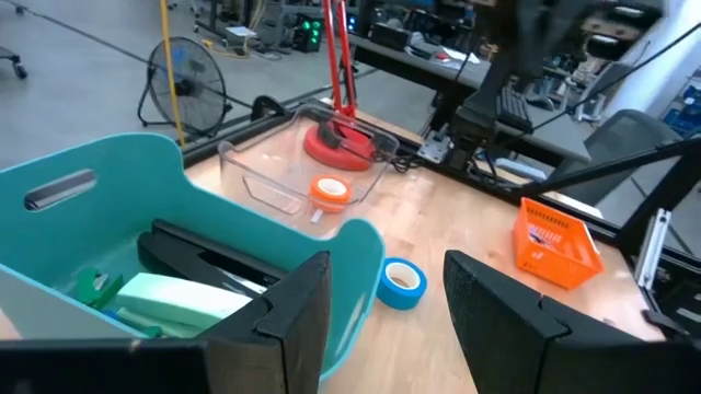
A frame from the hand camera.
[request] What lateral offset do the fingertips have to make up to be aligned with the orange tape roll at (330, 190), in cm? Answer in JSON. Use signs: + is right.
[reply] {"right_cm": -4.6}
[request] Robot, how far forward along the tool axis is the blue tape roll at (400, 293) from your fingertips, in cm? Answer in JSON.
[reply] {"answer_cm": 24.1}
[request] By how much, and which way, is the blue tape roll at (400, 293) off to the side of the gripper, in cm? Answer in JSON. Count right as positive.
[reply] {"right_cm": 4.2}
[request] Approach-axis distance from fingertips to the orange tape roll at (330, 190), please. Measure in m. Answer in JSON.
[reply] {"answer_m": 0.401}
